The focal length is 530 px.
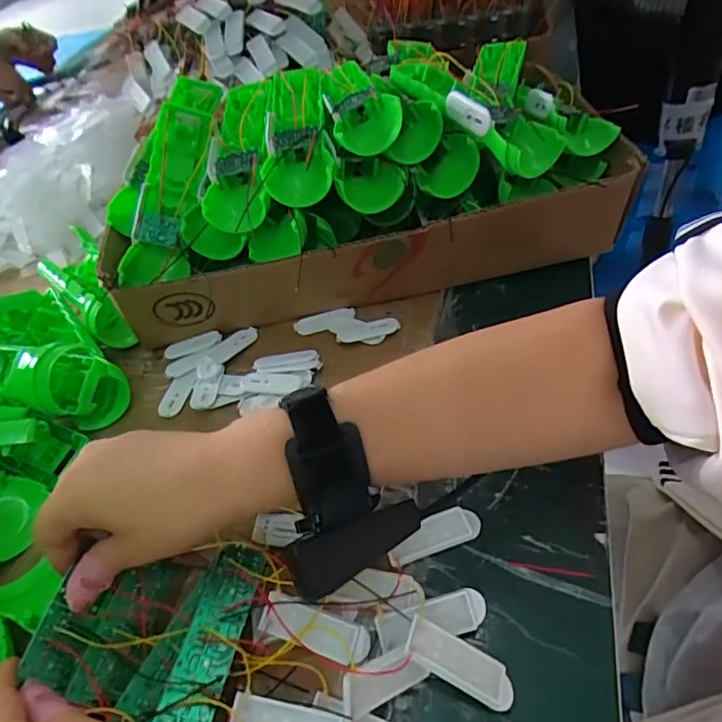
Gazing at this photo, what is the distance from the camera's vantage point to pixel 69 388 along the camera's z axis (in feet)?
1.289

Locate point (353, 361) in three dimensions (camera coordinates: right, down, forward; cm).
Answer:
(-0.6, 0.0, 41.0)

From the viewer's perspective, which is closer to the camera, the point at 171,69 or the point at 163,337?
the point at 163,337

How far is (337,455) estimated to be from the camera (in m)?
0.249

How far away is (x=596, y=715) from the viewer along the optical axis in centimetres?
25.0

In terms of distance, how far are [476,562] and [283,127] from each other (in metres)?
0.342

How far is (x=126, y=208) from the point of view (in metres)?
0.450

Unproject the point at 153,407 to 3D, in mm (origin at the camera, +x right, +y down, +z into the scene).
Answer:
(-159, 36, 405)

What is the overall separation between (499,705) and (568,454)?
126mm

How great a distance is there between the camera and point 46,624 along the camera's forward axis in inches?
10.44

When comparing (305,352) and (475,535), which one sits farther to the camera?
(305,352)

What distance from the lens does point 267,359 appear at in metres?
0.414

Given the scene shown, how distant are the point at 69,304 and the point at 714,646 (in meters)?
0.564

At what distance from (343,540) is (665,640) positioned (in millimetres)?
282

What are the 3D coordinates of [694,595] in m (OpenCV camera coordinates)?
(0.255, 0.179, 0.404)

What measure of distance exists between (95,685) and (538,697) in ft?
0.708

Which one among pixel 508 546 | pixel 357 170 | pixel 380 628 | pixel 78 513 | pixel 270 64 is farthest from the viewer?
pixel 270 64

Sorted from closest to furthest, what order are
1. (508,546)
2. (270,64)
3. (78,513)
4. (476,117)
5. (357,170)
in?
1. (78,513)
2. (508,546)
3. (476,117)
4. (357,170)
5. (270,64)

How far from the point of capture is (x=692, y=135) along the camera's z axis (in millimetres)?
766

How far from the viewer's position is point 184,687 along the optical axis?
249mm

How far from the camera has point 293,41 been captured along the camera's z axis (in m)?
0.586

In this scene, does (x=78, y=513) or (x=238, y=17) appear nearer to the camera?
(x=78, y=513)

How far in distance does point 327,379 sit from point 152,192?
0.681 feet
